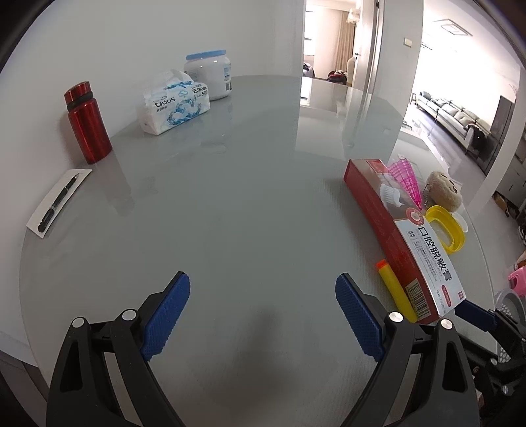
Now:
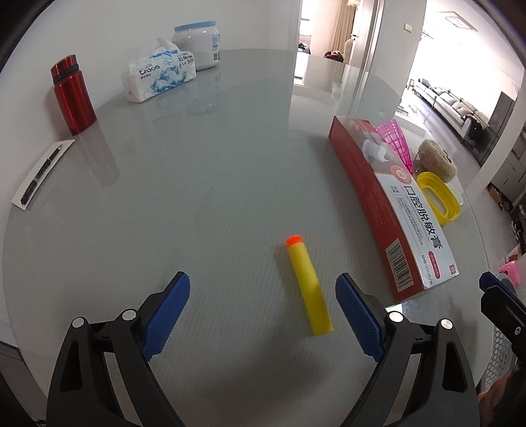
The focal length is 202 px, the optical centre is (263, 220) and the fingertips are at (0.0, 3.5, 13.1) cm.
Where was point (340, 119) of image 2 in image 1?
[354, 162]
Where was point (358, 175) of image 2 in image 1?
[376, 220]
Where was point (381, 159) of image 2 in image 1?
[397, 204]
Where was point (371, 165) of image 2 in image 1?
[390, 213]
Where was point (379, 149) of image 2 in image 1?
[394, 192]
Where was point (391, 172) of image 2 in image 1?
[406, 216]
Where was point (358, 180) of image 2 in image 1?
[377, 224]
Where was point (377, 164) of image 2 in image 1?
[394, 210]
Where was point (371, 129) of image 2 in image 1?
[384, 170]
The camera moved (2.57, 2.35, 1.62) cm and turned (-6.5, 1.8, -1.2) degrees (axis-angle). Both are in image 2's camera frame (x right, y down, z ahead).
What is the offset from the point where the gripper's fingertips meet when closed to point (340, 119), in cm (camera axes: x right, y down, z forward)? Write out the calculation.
Match in image 1: (354, 162)
Lens distortion: too large to triangulate
Depth by eye ≈ 20.7 cm
Right of the camera ≈ 9.2 cm
Down from the camera ≈ -12.1 cm
Offset = (right, down, depth) - fingertips = (9.2, -12.1, 20.7) - (0.0, 3.5, 13.1) = (9.2, -15.6, 7.6) cm
Would closing now pinch that exact spot? no
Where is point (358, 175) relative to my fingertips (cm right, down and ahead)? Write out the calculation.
Match in image 1: (376, 220)
Lens distortion: too large to triangulate
Depth by eye ≈ 18.2 cm
Right of the camera ≈ 9.5 cm
Down from the camera ≈ -4.5 cm
Offset = (right, down, depth) - fingertips = (9.5, -4.5, 18.2) - (0.0, 3.5, 13.1) = (9.5, -8.0, 5.1) cm
Would closing now pinch that exact spot? no
